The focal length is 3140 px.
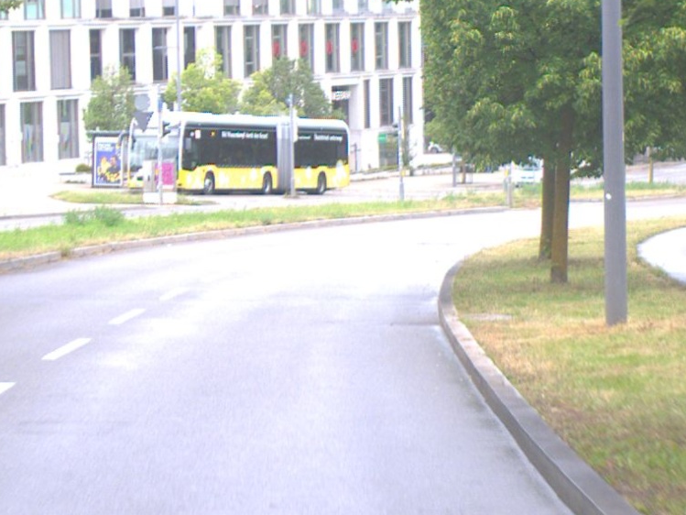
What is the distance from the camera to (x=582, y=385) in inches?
808

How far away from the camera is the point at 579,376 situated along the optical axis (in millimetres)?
21568

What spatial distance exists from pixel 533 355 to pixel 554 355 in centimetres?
16

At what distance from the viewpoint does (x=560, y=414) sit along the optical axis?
18.0 meters

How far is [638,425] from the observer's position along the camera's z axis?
16903 millimetres

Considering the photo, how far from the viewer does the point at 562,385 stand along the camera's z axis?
806 inches

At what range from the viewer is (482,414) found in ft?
62.8

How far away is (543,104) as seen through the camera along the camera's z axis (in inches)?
1350

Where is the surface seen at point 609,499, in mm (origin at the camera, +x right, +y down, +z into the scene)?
(1159, 1045, 13744)

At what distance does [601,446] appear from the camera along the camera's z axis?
15867mm

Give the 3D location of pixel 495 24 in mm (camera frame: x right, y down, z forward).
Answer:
(1628, -2486, 33757)

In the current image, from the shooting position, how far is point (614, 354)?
23402mm

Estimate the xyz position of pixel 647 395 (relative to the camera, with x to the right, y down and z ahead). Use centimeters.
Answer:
(188, 84, 1949)
